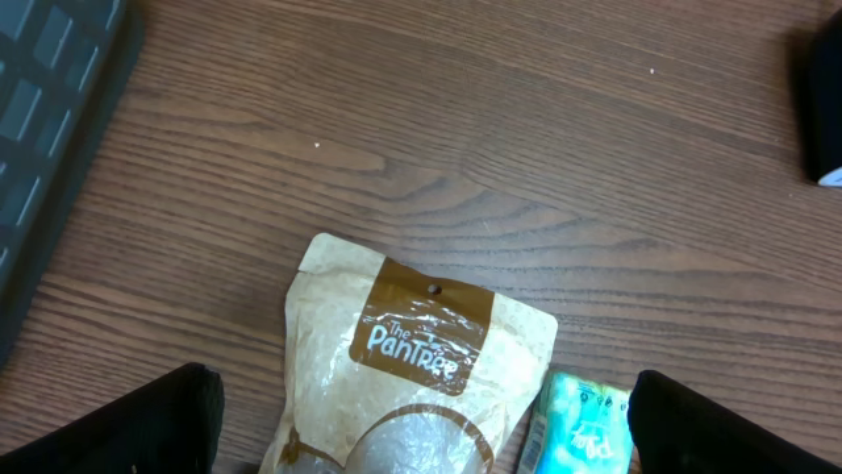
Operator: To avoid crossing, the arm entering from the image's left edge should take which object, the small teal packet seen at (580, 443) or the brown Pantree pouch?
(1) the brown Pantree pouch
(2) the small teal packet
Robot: (1) the brown Pantree pouch
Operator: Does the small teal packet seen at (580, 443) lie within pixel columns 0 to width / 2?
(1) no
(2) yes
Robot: (1) no
